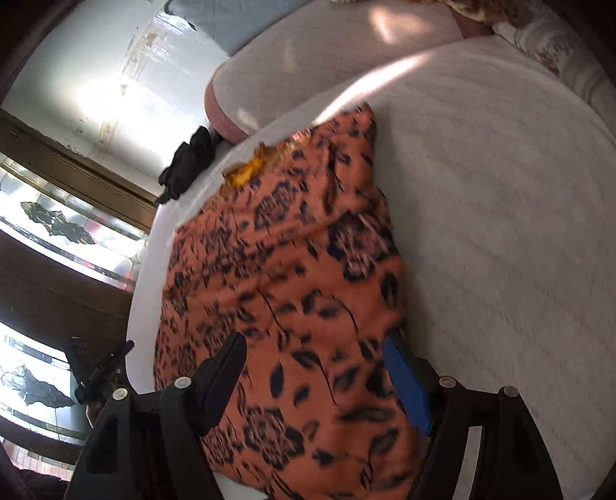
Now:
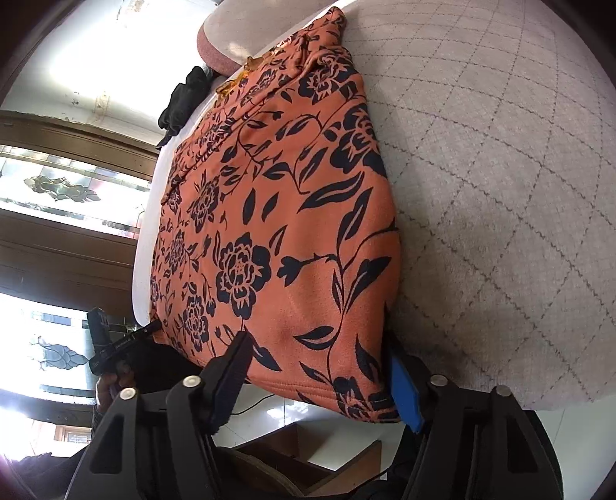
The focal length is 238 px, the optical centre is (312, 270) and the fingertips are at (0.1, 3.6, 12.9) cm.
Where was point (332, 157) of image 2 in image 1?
[367, 382]
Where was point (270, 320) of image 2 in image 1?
[304, 479]
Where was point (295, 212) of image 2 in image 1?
[330, 417]
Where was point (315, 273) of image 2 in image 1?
[346, 467]
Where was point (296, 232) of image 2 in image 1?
[330, 436]
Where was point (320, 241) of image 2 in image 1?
[352, 449]
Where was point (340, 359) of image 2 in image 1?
out of view
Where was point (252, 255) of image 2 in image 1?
[286, 432]
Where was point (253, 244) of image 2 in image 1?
[286, 423]
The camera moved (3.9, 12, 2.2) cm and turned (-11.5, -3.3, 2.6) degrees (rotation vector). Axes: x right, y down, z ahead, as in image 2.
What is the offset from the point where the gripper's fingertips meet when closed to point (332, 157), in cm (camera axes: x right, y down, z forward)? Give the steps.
In image 1: (367, 382)
Lens distortion: too large to triangulate
Estimated depth ~ 14.6 cm
Right of the camera ~ 1.3 cm
Down from the camera ~ -7.6 cm
From the fingertips = (right, down, depth) - fingertips = (1.3, -7.6, 14.6) - (0.1, 3.6, 12.9) = (1.2, -11.2, 1.7) cm
Between the fingers? no
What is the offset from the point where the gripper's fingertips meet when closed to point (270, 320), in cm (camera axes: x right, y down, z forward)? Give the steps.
In image 1: (304, 479)
Lens distortion: too large to triangulate
Estimated depth ~ 16.5 cm
Right of the camera = (x - centre x) * depth / focal length = (270 - 312) * 16.5 / 238 = -2.9 cm
Down from the camera = (y - centre y) * depth / focal length = (320 - 270) * 16.5 / 238 = 3.5 cm
From the fingertips = (right, down, depth) - fingertips = (-2.9, 3.5, 16.5) - (0.1, 3.6, 12.9) = (-3.0, -0.1, 3.6) cm
Between the fingers? no
